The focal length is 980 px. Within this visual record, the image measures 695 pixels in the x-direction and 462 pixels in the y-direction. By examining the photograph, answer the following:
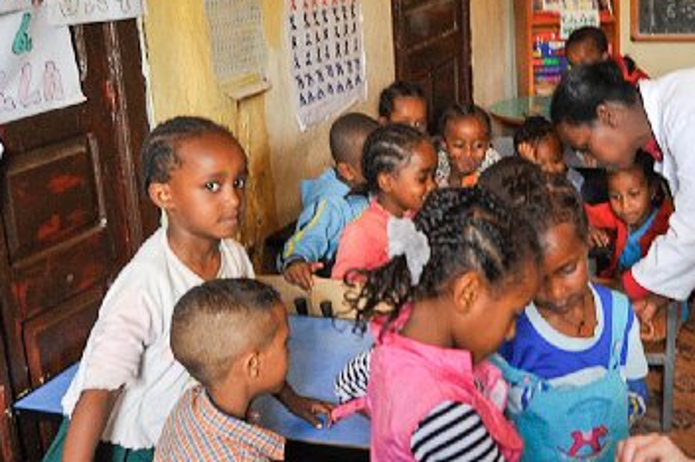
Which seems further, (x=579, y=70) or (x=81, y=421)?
(x=579, y=70)

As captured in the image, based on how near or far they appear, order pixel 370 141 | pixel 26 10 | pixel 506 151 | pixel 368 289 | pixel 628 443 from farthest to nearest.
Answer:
pixel 506 151
pixel 370 141
pixel 26 10
pixel 368 289
pixel 628 443

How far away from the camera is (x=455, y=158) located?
3649 millimetres

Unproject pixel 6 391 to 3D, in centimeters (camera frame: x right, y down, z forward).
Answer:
(-74, 36, 237)

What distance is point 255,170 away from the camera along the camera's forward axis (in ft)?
10.5

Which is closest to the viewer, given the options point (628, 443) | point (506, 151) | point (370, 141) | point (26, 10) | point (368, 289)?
point (628, 443)

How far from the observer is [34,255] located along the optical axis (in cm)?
241

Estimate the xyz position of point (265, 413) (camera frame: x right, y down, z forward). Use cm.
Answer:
(-16, 38, 212)

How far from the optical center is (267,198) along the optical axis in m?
3.29

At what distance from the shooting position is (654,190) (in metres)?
3.43

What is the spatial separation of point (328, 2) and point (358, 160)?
0.69 meters

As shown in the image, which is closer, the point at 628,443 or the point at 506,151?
the point at 628,443

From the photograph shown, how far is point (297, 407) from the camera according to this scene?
81.9 inches

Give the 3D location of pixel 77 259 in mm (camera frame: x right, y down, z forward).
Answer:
(-641, 68, 2547)

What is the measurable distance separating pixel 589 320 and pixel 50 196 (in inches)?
50.8

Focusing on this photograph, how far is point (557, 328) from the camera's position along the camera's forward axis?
77.2 inches

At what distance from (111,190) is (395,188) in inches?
29.3

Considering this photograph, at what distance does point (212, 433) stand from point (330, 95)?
84.8 inches

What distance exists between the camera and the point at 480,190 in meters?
1.62

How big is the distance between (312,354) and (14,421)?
68 centimetres

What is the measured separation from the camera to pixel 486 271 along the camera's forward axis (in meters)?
1.51

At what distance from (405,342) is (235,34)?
69.4 inches

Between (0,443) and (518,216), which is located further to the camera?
(0,443)
